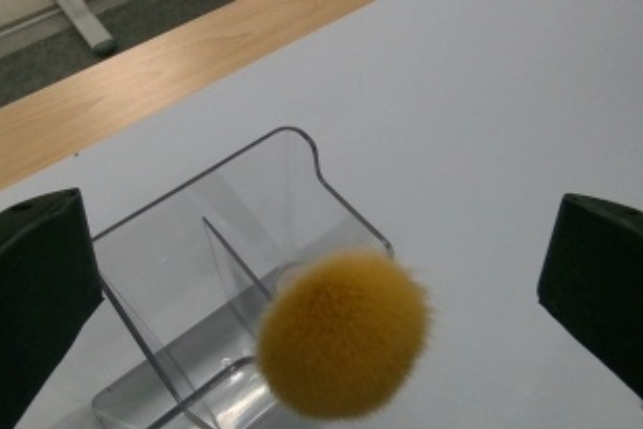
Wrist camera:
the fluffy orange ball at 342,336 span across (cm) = 2.7
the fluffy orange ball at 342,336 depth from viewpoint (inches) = 2.9
